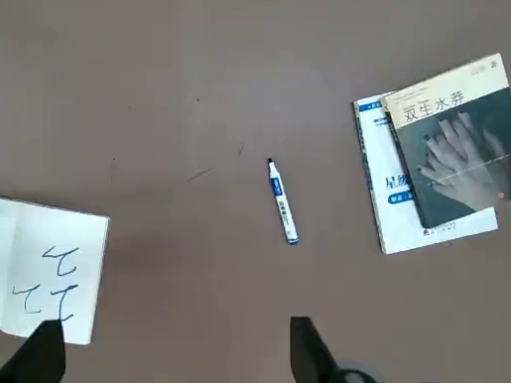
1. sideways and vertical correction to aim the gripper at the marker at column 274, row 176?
The move is 11.5 cm right and 1.9 cm up.
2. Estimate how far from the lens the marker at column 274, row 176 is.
57.5 cm from the camera.
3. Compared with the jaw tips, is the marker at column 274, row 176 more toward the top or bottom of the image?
The marker at column 274, row 176 is closer to the top edge than the jaw tips.
